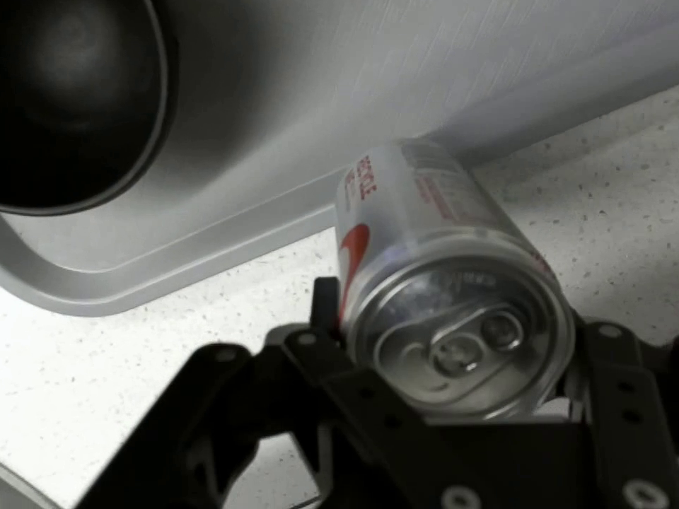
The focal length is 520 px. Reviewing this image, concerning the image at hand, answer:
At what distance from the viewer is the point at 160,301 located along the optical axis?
0.975 ft

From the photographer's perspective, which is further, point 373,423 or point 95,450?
point 95,450

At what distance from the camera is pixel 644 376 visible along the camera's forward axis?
9.7cm

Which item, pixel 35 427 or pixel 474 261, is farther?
pixel 35 427

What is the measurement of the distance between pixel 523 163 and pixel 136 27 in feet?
0.615

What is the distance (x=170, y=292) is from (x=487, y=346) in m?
0.191

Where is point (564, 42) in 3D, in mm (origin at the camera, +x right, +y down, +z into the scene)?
(97, -91, 223)

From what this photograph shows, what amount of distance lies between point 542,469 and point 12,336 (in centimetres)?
32.4

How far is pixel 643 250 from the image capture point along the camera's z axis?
27.6 centimetres

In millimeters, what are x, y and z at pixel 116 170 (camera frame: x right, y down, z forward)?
(-87, -33, 201)

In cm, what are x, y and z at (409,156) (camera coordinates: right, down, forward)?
(2.5, -3.5, 18.5)

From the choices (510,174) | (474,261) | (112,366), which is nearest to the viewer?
(474,261)

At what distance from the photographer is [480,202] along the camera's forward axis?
0.495ft

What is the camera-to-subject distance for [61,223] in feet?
0.887

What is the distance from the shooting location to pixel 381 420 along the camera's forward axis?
86 mm

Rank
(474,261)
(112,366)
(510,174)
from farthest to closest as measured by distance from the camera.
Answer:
1. (112,366)
2. (510,174)
3. (474,261)

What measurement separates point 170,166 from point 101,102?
0.042 m

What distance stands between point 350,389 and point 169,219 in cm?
20.0

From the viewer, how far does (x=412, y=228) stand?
0.448 feet

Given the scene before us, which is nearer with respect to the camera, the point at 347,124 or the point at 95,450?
the point at 347,124

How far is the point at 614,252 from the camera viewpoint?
0.907 ft

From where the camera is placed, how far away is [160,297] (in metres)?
0.277

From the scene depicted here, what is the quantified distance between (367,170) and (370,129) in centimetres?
6.3
